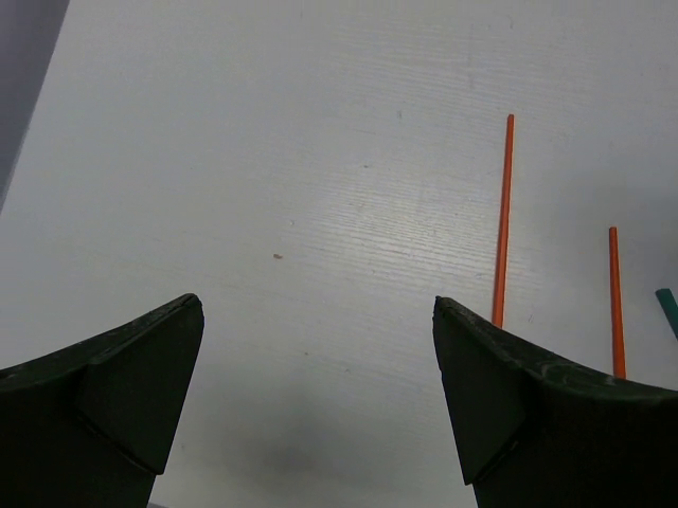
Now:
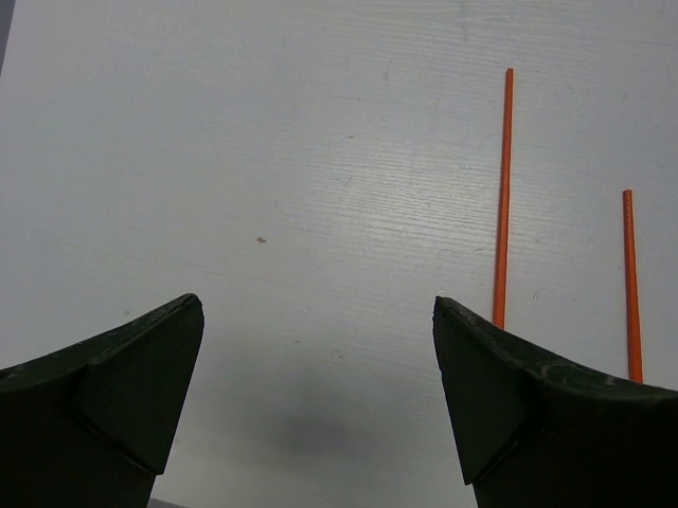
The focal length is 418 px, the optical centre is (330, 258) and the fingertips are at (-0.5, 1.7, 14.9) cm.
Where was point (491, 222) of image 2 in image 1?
[491, 250]
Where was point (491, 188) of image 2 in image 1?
[491, 220]
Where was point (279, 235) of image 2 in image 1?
[294, 252]
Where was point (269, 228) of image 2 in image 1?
[285, 245]
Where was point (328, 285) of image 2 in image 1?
[339, 301]
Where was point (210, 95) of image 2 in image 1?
[233, 119]
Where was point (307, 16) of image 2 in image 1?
[329, 57]
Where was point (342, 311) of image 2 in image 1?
[351, 327]
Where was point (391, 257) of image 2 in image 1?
[398, 278]
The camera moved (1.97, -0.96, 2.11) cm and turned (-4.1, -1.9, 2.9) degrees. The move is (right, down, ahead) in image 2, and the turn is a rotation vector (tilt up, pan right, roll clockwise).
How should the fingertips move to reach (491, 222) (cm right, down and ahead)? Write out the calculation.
In image 1: (491, 250)
Lens distortion: small
With the camera's turn undone = (491, 250) rotated by (4.1, 1.9, -2.9) degrees = (507, 211)
Disparity in x = 507 - 491 = 16 px
Pixels from centre = 507 - 330 = 177 px
Depth = (focal length * move right - pixels from centre * move ahead) / disparity = (418 * 1.97 - 177 * 2.11) / 16 = (823.46 - 373.47) / 16 = 449.99 / 16 = 28.1 cm
Right of the camera = (x - centre x) * depth / focal length = (491 - 330) * 28.1 / 418 = 10.8 cm
Down from the camera = (y - centre y) * depth / focal length = (222 - 258) * 28.1 / 418 = -2.4 cm
From the fingertips = (right, down, depth) - fingertips = (10.8, -2.4, 28.1) - (-0.5, 1.7, 14.9) = (11.3, -4.1, 13.2) cm
Between the fingers? no
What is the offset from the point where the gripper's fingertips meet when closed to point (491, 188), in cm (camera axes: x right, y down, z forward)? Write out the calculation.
In image 1: (491, 220)
Lens distortion: small
With the camera's turn undone = (491, 220) rotated by (4.1, 1.9, -2.9) degrees = (506, 180)
Disparity in x = 506 - 491 = 15 px
Pixels from centre = 506 - 330 = 176 px
Depth = (focal length * move right - pixels from centre * move ahead) / disparity = (418 * 1.97 - 176 * 2.11) / 15 = (823.46 - 371.36) / 15 = 452.1 / 15 = 30.1 cm
Right of the camera = (x - centre x) * depth / focal length = (491 - 330) * 30.1 / 418 = 11.6 cm
Down from the camera = (y - centre y) * depth / focal length = (188 - 258) * 30.1 / 418 = -5.0 cm
From the fingertips = (right, down, depth) - fingertips = (11.6, -5.0, 30.1) - (-0.5, 1.7, 14.9) = (12.1, -6.7, 15.2) cm
Between the fingers? no
